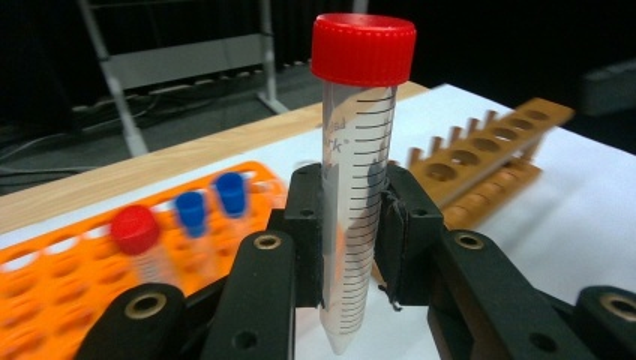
Does `assert z(the blue cap at pixel column 191, row 200) >= z(the red cap at pixel column 363, row 45)` pass, with z the distance along the camera's optical axis?
Answer: yes
In a horizontally mirrored copy of this shot, the red cap at pixel column 363, row 45 sits on which side of the blue cap at pixel column 191, row 200, left or right?
Answer: left
Would a gripper nudging the blue cap at pixel column 191, row 200 straight to the image's closest side edge push it left or right?
Answer: left
Does reaching the red cap at pixel column 363, row 45 with the camera take a longer move than reaching the blue cap at pixel column 191, row 200?
Answer: no
